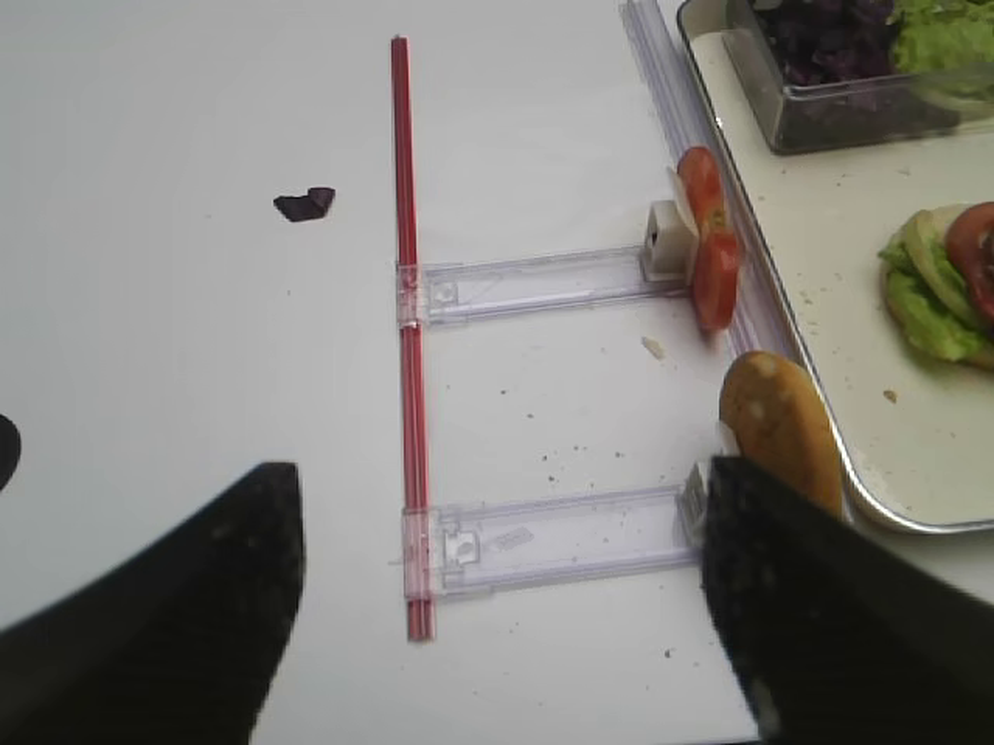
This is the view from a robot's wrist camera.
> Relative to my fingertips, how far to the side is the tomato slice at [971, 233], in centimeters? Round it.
Laterally, the tomato slice at [971, 233] lies away from the gripper tips by 23 cm right.
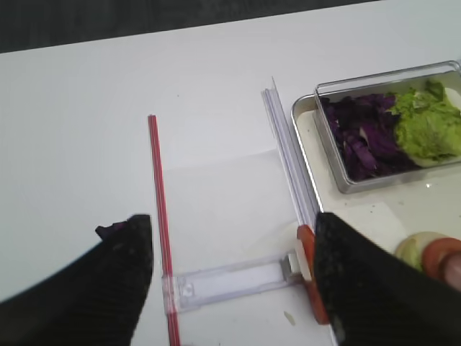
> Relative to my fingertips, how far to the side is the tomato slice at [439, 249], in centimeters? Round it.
Laterally, the tomato slice at [439, 249] lies away from the gripper tips by 22 cm right.
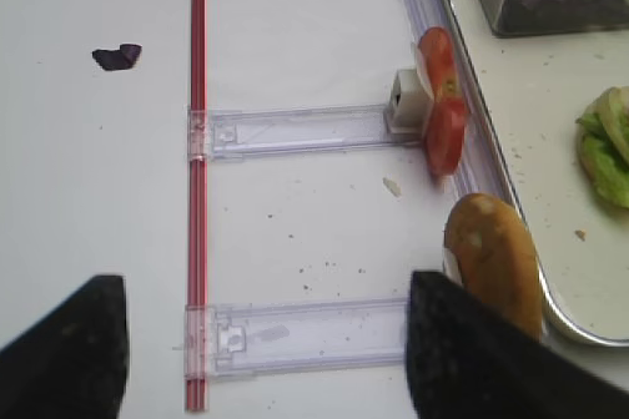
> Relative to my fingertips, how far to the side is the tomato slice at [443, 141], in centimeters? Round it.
Laterally, the tomato slice at [443, 141] lies away from the gripper tips by 10 cm right.
